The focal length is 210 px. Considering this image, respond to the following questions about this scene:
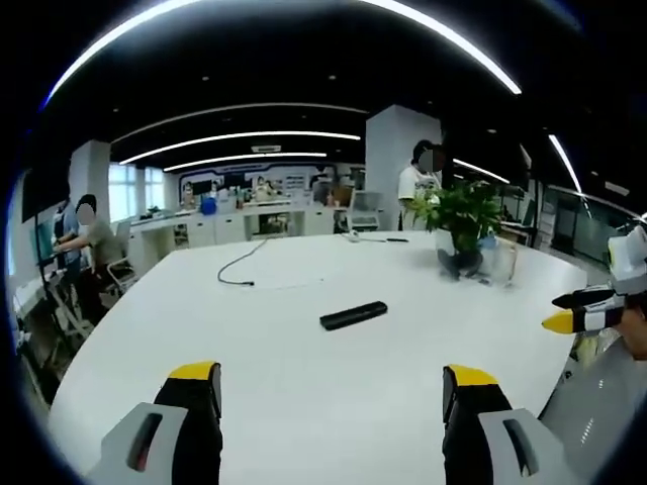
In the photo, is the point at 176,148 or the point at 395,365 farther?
the point at 176,148

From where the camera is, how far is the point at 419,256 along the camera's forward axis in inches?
33.09

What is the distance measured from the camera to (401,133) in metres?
2.61

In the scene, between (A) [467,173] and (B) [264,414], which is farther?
(A) [467,173]

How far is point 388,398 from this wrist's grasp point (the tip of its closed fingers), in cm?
19.7

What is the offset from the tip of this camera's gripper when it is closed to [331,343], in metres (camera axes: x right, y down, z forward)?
(-0.004, 0.097, 0.235)

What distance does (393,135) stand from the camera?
2.67 m

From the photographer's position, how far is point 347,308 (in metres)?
0.47

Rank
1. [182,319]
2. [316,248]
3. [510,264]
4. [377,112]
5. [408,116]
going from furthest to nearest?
[377,112], [408,116], [316,248], [510,264], [182,319]

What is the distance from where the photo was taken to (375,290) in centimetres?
55.4

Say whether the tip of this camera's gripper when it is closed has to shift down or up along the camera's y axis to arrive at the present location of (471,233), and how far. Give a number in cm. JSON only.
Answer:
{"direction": "up", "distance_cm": 14.0}

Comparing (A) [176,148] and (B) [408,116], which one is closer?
(B) [408,116]

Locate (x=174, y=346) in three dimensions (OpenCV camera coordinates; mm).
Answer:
(-308, 166, 300)

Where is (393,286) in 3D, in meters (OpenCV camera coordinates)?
(0.163, 0.074, 0.575)

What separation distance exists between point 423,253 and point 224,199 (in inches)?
114.85

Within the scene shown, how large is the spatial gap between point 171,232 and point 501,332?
3685 millimetres

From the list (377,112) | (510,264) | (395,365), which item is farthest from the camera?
(377,112)

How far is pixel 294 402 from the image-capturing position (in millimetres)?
236

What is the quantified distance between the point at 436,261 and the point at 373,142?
3.15 meters

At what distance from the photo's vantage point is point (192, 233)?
7.035ft

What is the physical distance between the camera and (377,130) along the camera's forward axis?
305.7 cm

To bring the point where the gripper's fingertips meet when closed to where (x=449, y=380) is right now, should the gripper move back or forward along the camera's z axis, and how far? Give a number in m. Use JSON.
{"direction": "back", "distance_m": 0.042}

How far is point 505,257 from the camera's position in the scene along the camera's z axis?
54.5 centimetres

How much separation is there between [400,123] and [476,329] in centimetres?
314.8

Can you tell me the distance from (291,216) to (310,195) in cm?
48.1

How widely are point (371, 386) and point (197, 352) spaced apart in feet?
0.99

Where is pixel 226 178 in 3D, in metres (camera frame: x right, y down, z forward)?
(-2.414, -1.824, 4.111)
